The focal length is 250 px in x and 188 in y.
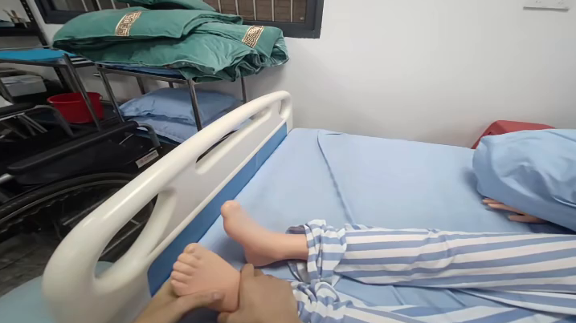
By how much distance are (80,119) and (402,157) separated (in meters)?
1.864

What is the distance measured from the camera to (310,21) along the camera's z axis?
43.59 inches

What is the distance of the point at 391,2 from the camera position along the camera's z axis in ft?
3.066

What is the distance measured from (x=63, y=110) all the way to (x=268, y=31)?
1.413m

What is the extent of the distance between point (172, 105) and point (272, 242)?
1241mm

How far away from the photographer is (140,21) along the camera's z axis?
905mm

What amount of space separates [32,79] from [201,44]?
1740 mm

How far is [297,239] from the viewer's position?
0.529 metres

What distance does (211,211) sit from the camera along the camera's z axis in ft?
1.963

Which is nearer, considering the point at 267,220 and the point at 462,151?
the point at 267,220

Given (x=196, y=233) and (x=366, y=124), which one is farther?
(x=366, y=124)

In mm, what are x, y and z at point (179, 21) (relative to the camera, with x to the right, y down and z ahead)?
(-398, -669, 825)

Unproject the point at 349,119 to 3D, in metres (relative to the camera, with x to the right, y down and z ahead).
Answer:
(0.369, -0.336, 1.438)

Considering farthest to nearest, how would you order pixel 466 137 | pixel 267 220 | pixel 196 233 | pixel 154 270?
pixel 466 137 > pixel 267 220 > pixel 196 233 > pixel 154 270

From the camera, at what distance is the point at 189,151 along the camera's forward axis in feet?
1.567

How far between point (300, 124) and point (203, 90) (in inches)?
29.98

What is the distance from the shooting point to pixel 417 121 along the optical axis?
1293mm

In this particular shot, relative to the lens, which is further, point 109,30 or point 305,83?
point 305,83

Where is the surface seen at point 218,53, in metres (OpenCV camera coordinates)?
(-0.270, -0.547, 0.893)

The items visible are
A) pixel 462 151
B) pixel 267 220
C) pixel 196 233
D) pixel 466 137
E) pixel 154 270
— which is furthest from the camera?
pixel 466 137

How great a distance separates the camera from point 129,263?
447mm

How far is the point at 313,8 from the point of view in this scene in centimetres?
104.8

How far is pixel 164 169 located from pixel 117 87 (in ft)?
6.863
